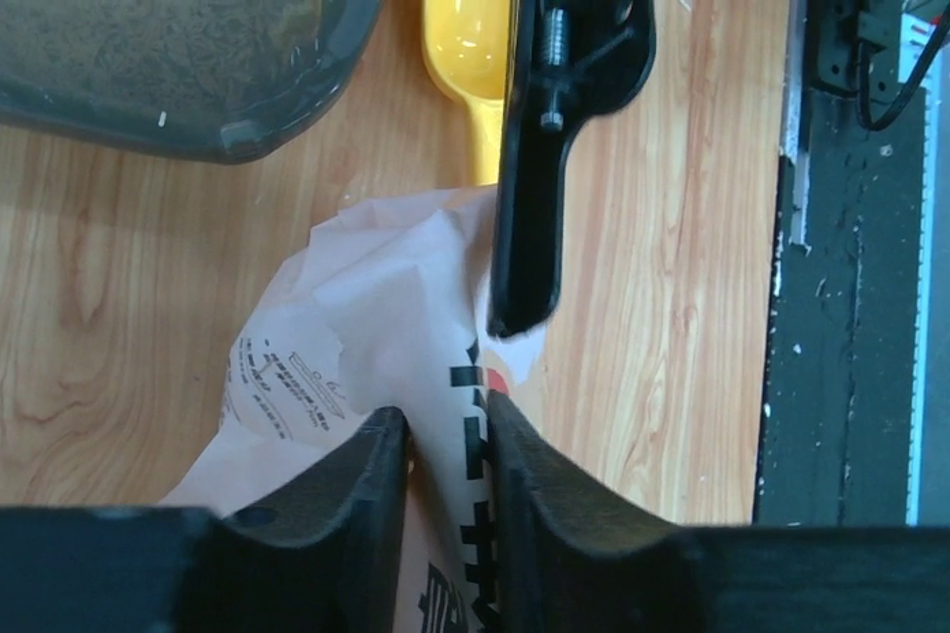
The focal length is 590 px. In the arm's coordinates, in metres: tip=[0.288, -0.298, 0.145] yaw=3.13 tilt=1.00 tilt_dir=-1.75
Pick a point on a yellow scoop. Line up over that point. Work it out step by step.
Yellow scoop: at (476, 34)
Spot straight below the gripper: (371, 393)
Error right in the image ≈ 0.038 m
Error up in the image ≈ 0.166 m
Image right, in the arm's axes = (cos(yaw), sin(yaw)) = (cos(3.13), sin(3.13)) = (-1.000, 0.012)
Image up, in the arm's axes = (-sin(yaw), cos(yaw)) = (-0.012, -1.000)
Move = error right × image right + error up × image up = 0.038 × (-1.000, 0.012) + 0.166 × (-0.012, -1.000) = (-0.040, -0.166) m
Target = tip + move = (0.288, -0.298) + (-0.040, -0.166) = (0.248, -0.464) m
Distance to move = √((-0.040)² + (-0.166)²) = 0.171 m
Lined up before moving (within 0.02 m)? 0.171 ≥ 0.02, so no
